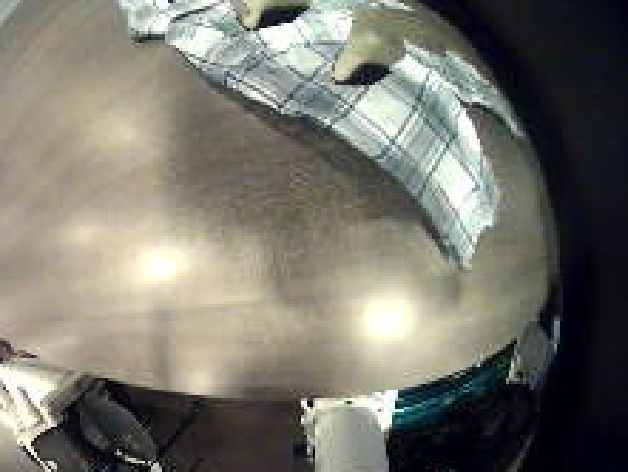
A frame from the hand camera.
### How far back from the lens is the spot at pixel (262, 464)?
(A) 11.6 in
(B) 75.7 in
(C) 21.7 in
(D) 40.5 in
(D) 40.5 in

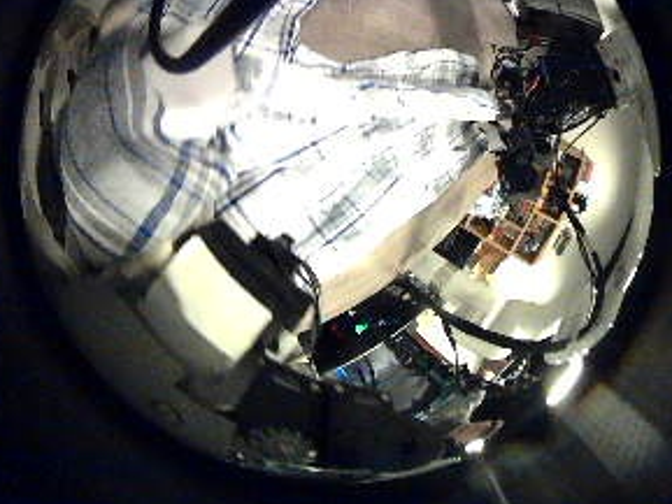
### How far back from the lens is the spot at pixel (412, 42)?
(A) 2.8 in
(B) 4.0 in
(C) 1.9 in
(A) 2.8 in

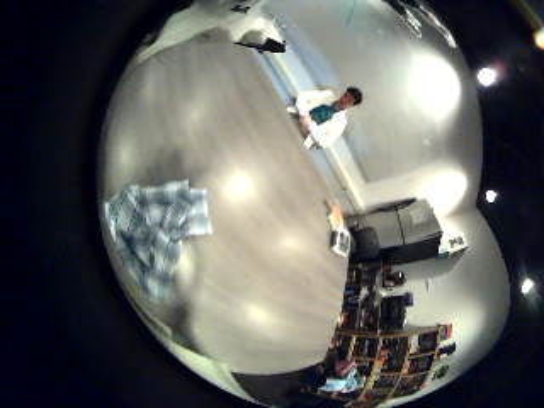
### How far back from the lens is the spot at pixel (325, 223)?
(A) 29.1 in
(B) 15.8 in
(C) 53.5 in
(A) 29.1 in

